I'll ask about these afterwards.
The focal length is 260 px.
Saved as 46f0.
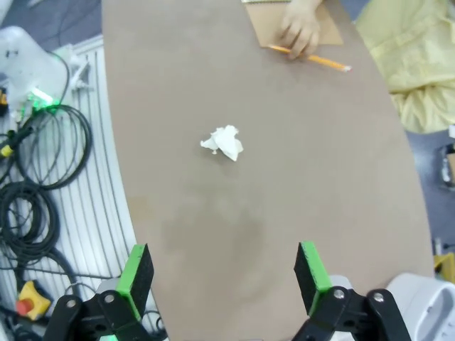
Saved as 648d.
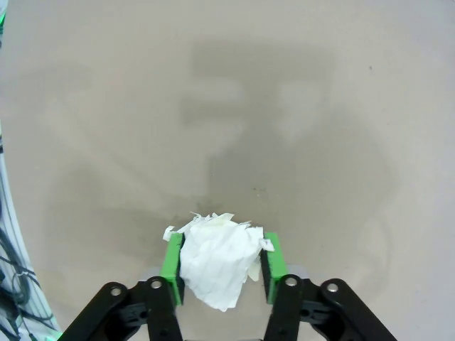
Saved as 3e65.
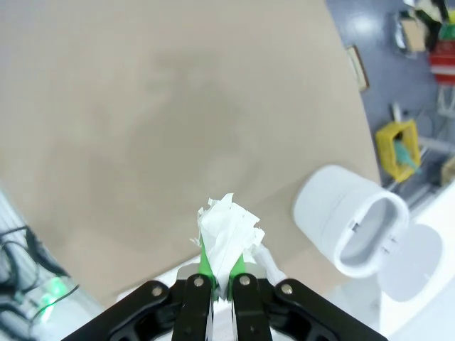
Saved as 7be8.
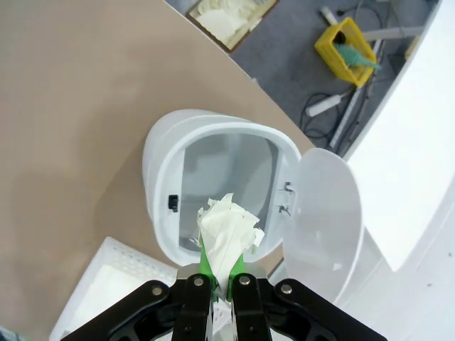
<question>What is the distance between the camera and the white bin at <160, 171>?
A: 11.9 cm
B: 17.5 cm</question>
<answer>B</answer>
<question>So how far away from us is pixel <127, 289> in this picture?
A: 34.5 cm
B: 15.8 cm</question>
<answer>A</answer>
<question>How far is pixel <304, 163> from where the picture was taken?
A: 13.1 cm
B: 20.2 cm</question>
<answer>B</answer>
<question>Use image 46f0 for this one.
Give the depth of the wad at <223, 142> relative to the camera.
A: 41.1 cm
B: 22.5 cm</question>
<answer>A</answer>
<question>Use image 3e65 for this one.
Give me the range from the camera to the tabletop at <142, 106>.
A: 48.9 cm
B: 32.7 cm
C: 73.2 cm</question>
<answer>B</answer>
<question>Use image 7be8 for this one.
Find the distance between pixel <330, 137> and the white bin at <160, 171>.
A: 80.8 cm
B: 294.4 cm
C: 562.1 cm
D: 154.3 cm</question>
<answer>D</answer>
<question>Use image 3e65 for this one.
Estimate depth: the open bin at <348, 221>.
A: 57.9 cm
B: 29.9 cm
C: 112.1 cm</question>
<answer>B</answer>
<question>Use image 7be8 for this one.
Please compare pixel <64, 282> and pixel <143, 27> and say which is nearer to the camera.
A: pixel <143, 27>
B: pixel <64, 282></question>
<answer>A</answer>
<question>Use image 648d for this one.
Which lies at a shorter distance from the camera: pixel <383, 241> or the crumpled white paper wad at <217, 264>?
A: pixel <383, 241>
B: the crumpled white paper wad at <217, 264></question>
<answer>B</answer>
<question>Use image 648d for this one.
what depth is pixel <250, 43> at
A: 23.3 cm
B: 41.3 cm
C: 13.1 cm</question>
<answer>C</answer>
